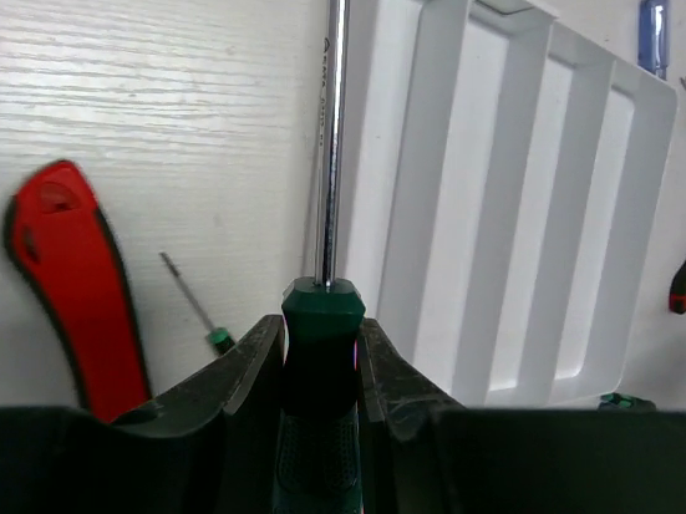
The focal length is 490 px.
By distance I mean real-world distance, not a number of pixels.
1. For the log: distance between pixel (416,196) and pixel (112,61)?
about 177 millimeters
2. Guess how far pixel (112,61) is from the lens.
about 209 millimeters
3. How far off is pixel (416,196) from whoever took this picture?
about 302 millimeters
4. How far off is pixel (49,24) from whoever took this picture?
about 194 millimeters
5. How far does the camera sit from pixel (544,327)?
about 406 millimeters
